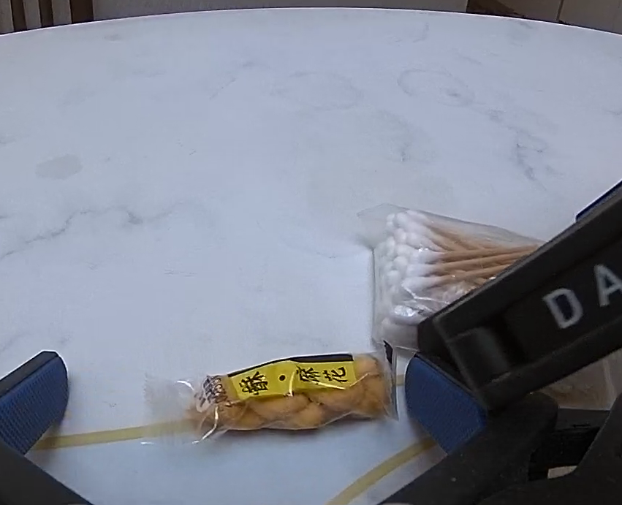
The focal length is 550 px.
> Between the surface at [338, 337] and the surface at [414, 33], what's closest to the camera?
The surface at [338, 337].
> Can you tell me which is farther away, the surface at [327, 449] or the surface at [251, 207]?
The surface at [251, 207].
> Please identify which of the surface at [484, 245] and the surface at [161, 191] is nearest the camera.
The surface at [484, 245].
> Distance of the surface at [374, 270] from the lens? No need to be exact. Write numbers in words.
Twenty centimetres.
